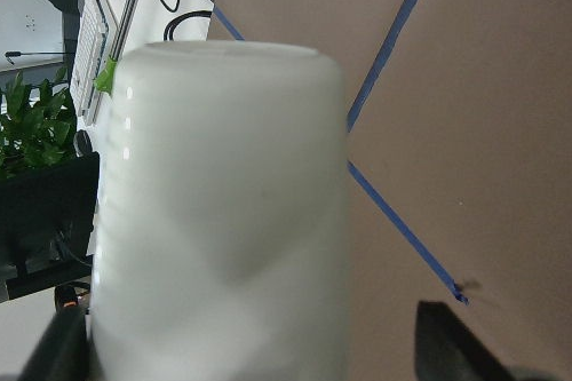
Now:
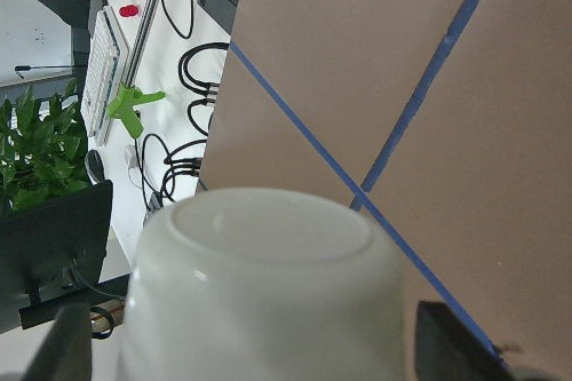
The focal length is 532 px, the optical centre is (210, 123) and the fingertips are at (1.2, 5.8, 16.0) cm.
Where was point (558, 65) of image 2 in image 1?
[513, 7]
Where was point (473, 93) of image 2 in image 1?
[437, 40]
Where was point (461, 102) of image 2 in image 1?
[426, 49]
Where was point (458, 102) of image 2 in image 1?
[423, 50]
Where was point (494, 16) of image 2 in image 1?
out of view
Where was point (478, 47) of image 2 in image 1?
out of view
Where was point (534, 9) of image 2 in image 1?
out of view
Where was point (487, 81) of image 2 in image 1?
[450, 27]
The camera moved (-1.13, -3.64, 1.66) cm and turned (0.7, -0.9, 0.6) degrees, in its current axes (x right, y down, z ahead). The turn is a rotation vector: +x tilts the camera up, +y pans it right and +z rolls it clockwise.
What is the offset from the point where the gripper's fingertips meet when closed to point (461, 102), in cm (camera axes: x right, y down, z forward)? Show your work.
Match in image 1: (426, 49)
Lens distortion: small
With the camera's turn undone = (426, 49) rotated by (-0.7, 0.9, -0.6) degrees = (435, 53)
Shift in y = 53 - 102 = -49 px
Pixels from centre = 53 - 123 = -70 px
Depth = (focal length * move down - pixels from centre * move ahead) / shift = (532 * (-3.64) - (-70) * 1.66) / (-49) = (-1936.48 - (-116.2)) / (-49) = -1820.28 / (-49) = 37.1 cm
Right of the camera = (x - centre x) * depth / focal length = (461 - 210) * 37.1 / 532 = 17.5 cm
Down from the camera = (y - centre y) * depth / focal length = (102 - 123) * 37.1 / 532 = -1.5 cm
Offset = (right, down, depth) - fingertips = (17.5, -1.5, 37.1) - (1.2, 5.8, 16.0) = (16.3, -7.3, 21.1) cm
Would the fingertips close on that exact spot? no
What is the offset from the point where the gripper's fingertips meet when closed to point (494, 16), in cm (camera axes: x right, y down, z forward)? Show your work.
Match in image 1: out of view, so can't triangulate
Depth: about 32.9 cm
Right of the camera = (x - centre x) * depth / focal length = (494 - 210) * 32.9 / 532 = 17.6 cm
Down from the camera = (y - centre y) * depth / focal length = (16 - 123) * 32.9 / 532 = -6.6 cm
Offset = (right, down, depth) - fingertips = (17.6, -6.6, 32.9) - (1.2, 5.8, 16.0) = (16.4, -12.4, 16.9) cm
Would the fingertips close on that exact spot? no
